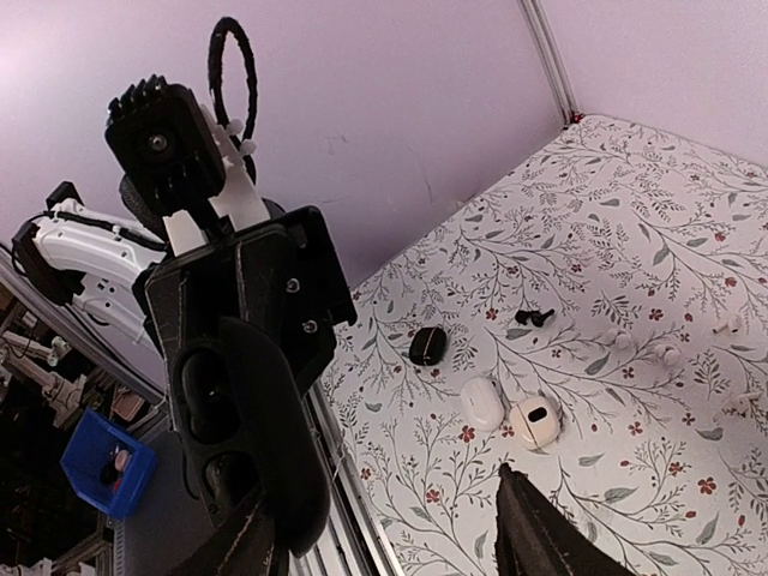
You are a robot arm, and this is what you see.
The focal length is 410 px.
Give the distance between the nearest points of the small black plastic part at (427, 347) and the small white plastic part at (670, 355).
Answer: around 25 cm
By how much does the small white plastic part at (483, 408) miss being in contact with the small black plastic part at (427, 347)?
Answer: around 7 cm
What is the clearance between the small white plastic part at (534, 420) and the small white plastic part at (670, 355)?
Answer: around 12 cm
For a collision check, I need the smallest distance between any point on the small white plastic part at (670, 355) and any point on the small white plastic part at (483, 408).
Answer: around 17 cm
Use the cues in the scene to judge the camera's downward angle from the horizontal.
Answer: around 37°
